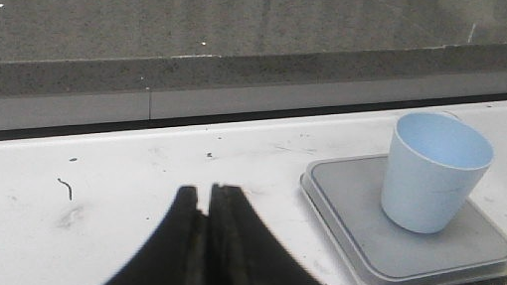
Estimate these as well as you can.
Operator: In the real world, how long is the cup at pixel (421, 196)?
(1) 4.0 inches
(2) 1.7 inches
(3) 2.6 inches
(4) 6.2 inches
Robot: 1
